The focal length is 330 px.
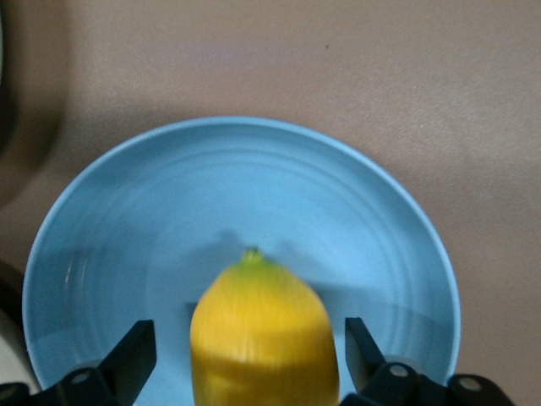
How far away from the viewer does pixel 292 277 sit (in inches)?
5.37

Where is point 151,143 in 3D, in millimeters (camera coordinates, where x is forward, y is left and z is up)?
(131, 49, 25)

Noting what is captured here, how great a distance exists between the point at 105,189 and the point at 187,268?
0.167 feet

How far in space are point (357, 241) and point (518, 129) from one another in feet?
0.294

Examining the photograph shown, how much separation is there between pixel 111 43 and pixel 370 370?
0.171 meters

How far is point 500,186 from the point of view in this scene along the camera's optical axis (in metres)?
0.154

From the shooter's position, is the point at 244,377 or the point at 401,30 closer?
the point at 244,377

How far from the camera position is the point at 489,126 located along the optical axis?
0.148 meters

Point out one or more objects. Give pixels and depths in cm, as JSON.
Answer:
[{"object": "blue plate", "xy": [254, 186], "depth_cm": 14.4}, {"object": "yellow lemon", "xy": [260, 330], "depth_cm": 11.6}]

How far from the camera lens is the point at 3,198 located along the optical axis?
0.159 m

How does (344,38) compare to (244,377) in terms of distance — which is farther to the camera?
(344,38)

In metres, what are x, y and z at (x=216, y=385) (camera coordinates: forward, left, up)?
(0.113, 0.019, -0.063)

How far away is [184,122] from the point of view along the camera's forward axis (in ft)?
0.419

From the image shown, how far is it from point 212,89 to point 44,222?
0.296 feet

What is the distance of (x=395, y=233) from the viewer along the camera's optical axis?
0.141 meters

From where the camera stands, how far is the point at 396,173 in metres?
0.154

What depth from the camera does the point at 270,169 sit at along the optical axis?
0.462 ft
